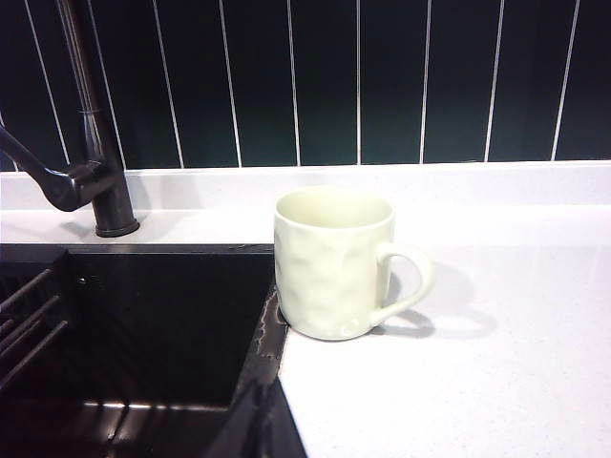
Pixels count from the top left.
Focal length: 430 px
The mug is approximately 0.111 metres in width.
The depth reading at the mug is 0.287 metres.
